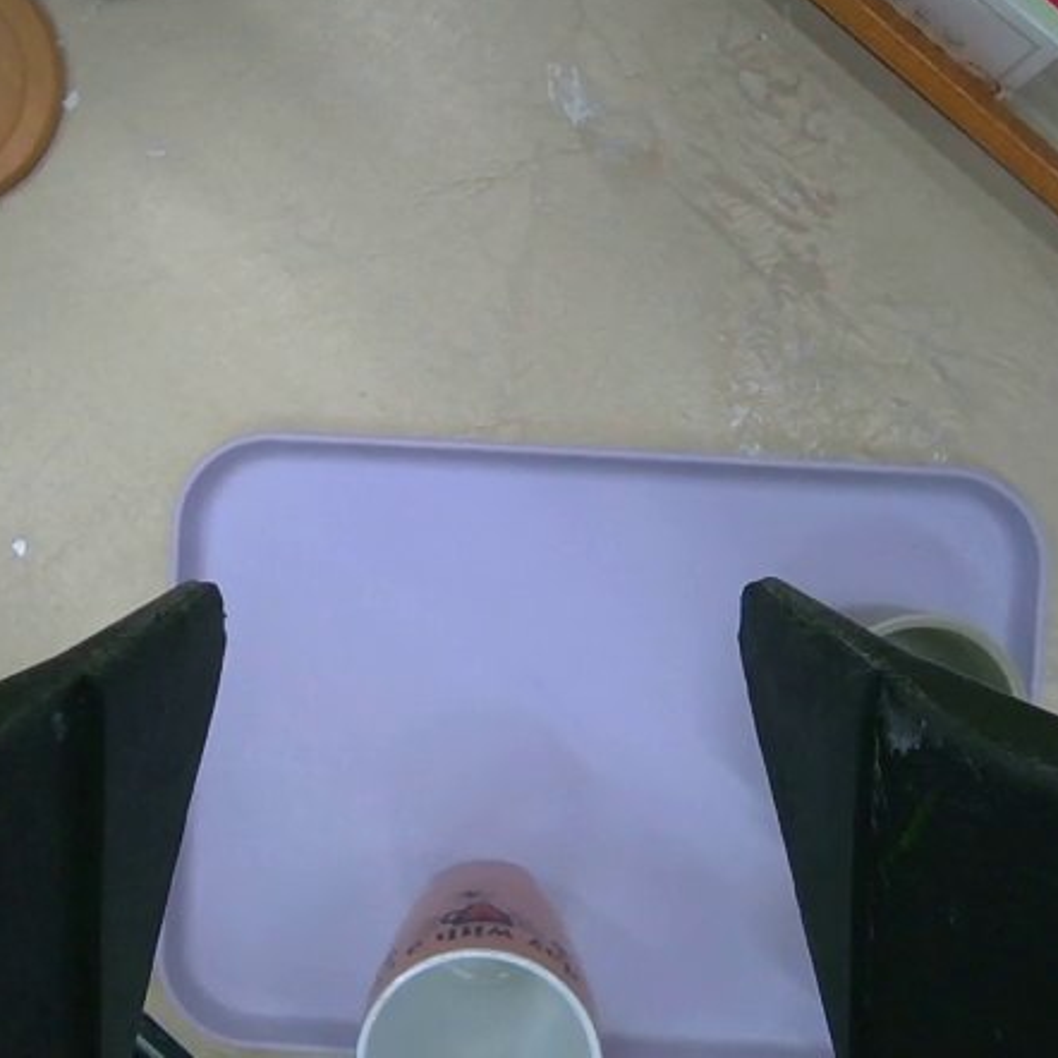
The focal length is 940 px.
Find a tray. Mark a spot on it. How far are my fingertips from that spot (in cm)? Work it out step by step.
Where the fingertips would meet: pixel (480, 596), depth ≈ 15.0 cm
Tray: pixel (484, 664), depth ≈ 34.2 cm
Ahead = object depth − fingertip depth = 34.2 − 15.0 = 19.2 cm
Right of the fingertips ≈ 0.0 cm
Down from the fingertips ≈ 4.5 cm
Distance = √(ahead² + right² + down²) = √(19.2² + 0.0² + 4.5²) = 19.7 cm
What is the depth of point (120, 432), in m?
0.344
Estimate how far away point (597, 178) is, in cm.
33.9
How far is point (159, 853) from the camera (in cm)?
12.0
